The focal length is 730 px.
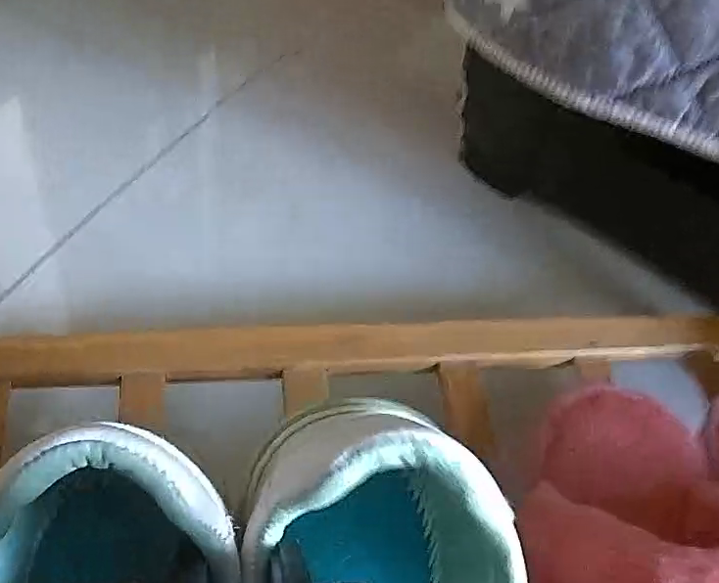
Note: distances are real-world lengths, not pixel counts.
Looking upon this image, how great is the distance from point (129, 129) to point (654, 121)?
316 mm

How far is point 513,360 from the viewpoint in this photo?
12.10 inches

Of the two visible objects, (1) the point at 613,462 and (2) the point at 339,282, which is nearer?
(1) the point at 613,462

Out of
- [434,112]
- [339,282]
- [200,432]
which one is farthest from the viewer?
[434,112]

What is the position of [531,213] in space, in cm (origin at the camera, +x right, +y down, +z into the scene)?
(10.5, -4.8, 43.5)

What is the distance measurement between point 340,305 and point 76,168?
0.19 m

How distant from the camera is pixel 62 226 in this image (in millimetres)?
388

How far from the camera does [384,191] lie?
1.420 feet

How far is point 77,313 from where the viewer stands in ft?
1.14

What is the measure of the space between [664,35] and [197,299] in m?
0.26

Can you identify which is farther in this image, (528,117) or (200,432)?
(528,117)

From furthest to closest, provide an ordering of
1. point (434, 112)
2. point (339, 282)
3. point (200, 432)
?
point (434, 112), point (339, 282), point (200, 432)

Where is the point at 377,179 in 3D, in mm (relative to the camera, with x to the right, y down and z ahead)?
(12, -68, 439)

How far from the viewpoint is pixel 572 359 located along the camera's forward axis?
31.3 cm

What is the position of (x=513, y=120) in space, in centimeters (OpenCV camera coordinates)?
(9.0, -9.8, 40.6)

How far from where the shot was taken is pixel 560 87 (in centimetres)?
31.8

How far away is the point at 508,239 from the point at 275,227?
13.3 centimetres

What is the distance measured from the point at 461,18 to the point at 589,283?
160 mm

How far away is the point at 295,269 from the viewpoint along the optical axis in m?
0.38

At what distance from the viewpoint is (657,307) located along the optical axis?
15.47 inches

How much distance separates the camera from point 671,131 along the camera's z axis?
302 mm

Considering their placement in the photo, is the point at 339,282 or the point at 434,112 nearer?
the point at 339,282

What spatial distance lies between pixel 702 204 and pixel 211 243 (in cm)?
26.5
